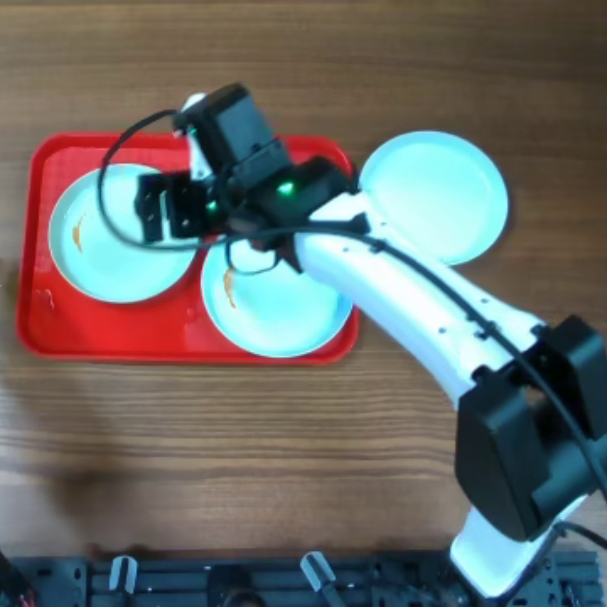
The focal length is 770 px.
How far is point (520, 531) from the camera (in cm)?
47.7
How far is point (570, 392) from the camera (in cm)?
49.2
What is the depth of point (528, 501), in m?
0.460
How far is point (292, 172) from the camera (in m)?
0.592
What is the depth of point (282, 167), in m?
0.630
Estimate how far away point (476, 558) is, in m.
0.645
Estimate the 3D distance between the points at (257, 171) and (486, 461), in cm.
28.7
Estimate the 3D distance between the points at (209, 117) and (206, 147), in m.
0.028
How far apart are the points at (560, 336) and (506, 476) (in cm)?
8.8
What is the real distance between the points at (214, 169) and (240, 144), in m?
0.045
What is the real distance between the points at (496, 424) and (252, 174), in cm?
28.4
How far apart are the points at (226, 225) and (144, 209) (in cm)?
8.8
